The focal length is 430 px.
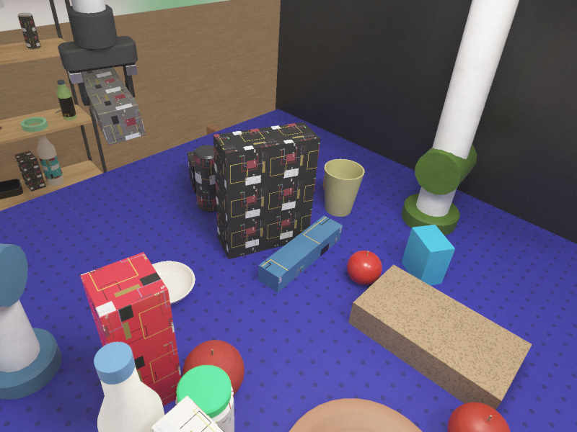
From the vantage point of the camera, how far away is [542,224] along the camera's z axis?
0.93 meters

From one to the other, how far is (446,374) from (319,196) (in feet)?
1.60

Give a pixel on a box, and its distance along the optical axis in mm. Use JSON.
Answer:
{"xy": [440, 337], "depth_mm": 624}

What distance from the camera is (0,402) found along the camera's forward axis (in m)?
0.56

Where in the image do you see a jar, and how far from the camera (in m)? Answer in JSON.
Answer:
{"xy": [210, 394], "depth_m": 0.441}

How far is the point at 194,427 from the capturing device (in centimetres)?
36.9

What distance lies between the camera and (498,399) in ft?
1.82

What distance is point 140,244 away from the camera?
815mm

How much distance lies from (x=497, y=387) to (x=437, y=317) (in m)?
0.12

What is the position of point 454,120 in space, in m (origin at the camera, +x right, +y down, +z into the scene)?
(0.293, -0.169, 0.768)

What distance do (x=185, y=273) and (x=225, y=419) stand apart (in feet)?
1.10

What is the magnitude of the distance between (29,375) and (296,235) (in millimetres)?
477

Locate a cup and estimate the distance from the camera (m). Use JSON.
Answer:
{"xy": [341, 188], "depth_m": 0.869}

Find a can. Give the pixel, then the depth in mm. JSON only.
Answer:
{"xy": [205, 178], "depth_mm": 851}

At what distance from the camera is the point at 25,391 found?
0.56m

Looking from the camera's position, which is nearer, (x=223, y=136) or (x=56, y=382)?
(x=56, y=382)

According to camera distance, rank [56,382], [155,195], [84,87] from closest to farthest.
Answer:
[56,382], [84,87], [155,195]

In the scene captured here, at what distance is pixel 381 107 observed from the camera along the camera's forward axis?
109.1 centimetres

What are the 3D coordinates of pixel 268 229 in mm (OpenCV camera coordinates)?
(-36, 24, 795)

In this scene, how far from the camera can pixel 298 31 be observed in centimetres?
117.2

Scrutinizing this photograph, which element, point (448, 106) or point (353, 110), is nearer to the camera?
point (448, 106)
